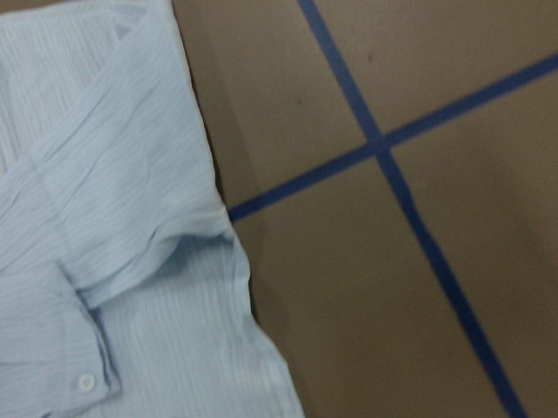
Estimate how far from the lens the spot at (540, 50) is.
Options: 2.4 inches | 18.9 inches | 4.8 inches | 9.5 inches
9.5 inches

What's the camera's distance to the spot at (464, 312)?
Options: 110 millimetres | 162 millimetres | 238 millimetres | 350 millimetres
238 millimetres

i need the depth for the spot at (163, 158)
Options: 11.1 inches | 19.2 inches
11.1 inches

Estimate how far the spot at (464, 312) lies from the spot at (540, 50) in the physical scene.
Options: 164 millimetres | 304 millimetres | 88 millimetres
164 millimetres

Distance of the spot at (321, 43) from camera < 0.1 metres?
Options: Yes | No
No

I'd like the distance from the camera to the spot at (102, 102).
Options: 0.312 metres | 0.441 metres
0.312 metres

